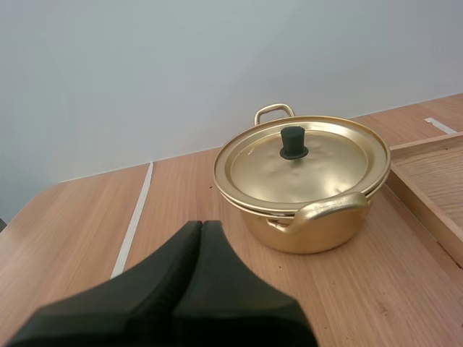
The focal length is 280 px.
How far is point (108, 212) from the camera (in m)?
0.402
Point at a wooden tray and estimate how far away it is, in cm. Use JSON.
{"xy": [427, 168], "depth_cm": 32.4}
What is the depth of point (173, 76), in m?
0.433
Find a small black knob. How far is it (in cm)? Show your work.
Location: (293, 150)
Edges: (294, 126), (294, 158)
Apparent size = 158 - 126 = 32 px
True size ≈ 3.1 cm
Depth = focal length * true size / apparent size = 280 * 3.1 / 32 = 27.1 cm
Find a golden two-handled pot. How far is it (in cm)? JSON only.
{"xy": [302, 176], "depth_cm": 24.9}
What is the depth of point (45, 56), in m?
0.404
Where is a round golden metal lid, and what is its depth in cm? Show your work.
Location: (348, 158)
Edges: (216, 182), (384, 141)
Apparent size = sqrt((384 - 216)^2 + (182 - 141)^2) = 173 px
True size ≈ 16.6 cm
Depth = focal length * true size / apparent size = 280 * 16.6 / 173 = 26.9 cm
